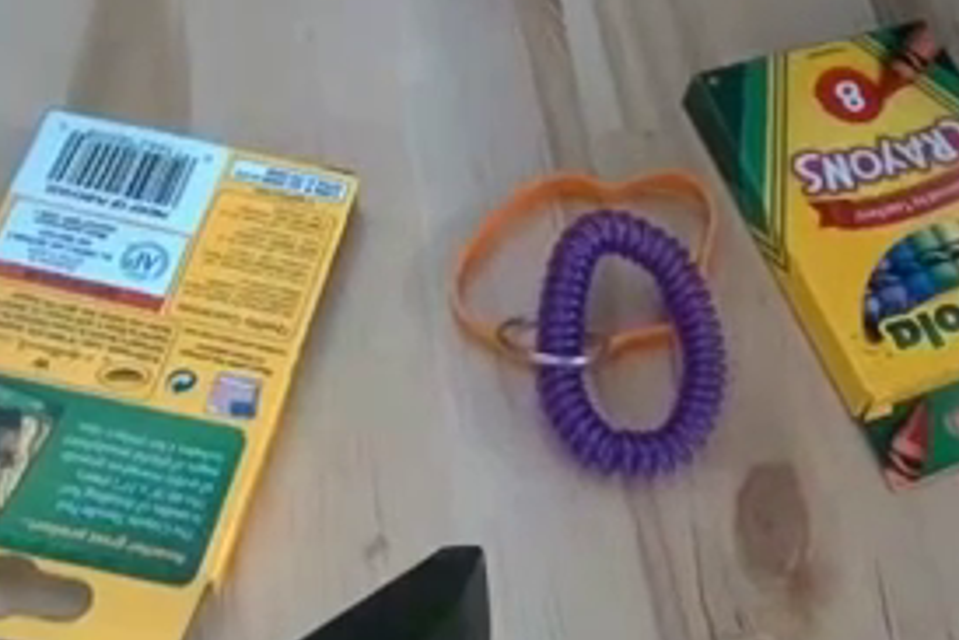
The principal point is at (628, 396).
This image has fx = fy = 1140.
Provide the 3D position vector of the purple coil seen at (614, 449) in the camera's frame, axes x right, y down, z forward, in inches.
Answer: (-0.3, 0.5, 9.3)
